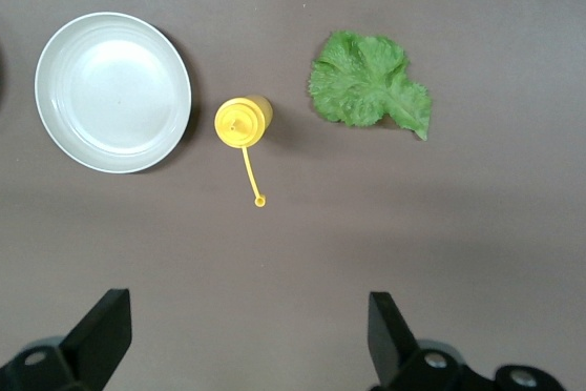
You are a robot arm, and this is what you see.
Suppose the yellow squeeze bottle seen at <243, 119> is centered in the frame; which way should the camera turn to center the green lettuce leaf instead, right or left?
right
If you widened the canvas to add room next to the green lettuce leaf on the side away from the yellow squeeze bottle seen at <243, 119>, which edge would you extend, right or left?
right
